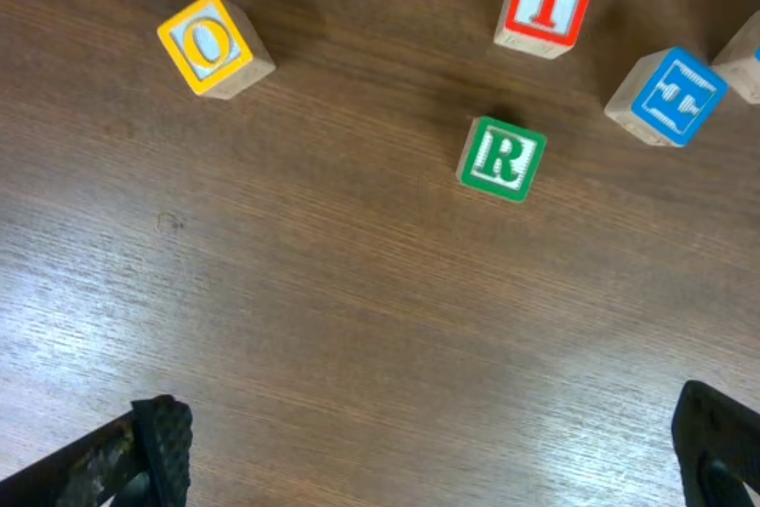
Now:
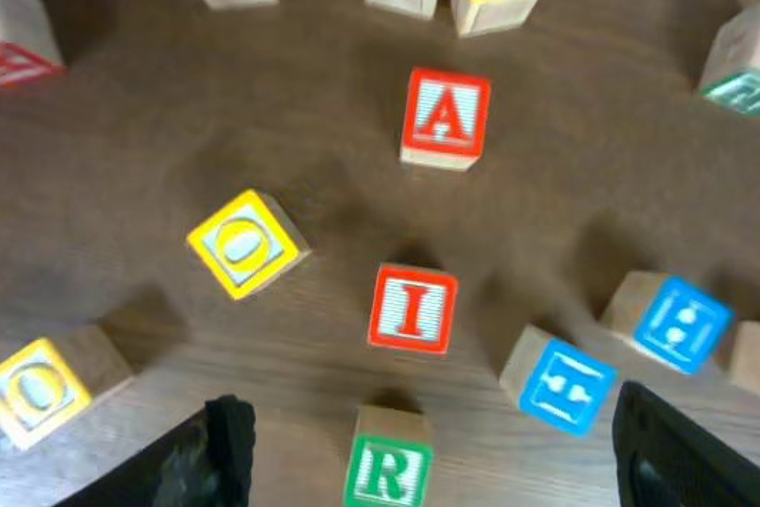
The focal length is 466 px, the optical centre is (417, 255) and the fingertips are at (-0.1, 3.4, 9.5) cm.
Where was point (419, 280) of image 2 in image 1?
out of view
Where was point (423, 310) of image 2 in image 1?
[558, 4]
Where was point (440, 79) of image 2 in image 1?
out of view
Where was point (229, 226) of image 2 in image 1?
out of view
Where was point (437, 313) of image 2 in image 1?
[571, 8]
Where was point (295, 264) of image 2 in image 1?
out of view
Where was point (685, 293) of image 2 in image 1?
out of view
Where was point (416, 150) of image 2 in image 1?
out of view
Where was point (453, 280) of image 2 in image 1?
out of view
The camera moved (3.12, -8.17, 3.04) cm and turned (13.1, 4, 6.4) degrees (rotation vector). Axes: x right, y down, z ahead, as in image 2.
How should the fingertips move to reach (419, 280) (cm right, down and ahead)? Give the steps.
In image 1: out of view, so can't triangulate
Depth by eye: about 17.4 cm
Right of the camera = (x - centre x) * depth / focal length = (419 - 417) * 17.4 / 466 = 0.1 cm
Down from the camera = (y - centre y) * depth / focal length = (280 - 255) * 17.4 / 466 = 0.9 cm
Offset = (right, down, depth) - fingertips = (0.1, 0.9, 17.4) - (-0.1, 3.4, 9.5) = (0.2, -2.5, 7.9) cm
Would closing now pinch that exact spot? no
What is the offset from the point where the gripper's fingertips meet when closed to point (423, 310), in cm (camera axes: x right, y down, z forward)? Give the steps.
In image 1: (558, 4)
Lens distortion: small
Without the rotation = (558, 4) rotated by (-13.1, -4, -6.4) degrees = (492, 120)
Parallax in y = 120 - 310 = -190 px
Pixels from centre = 120 - 255 = -135 px
Depth = (focal length * move down - pixels from centre * move ahead) / parallax = (466 * (-8.17) - (-135) * 3.04) / (-190) = (-3807.22 - (-410.4)) / (-190) = -3396.82 / (-190) = 17.9 cm
Right of the camera = (x - centre x) * depth / focal length = (423 - 417) * 17.9 / 466 = 0.2 cm
Down from the camera = (y - centre y) * depth / focal length = (310 - 255) * 17.9 / 466 = 2.1 cm
Offset = (right, down, depth) - fingertips = (0.2, 2.1, 17.9) - (-0.1, 3.4, 9.5) = (0.3, -1.3, 8.4) cm
Would closing now pinch that exact spot? no
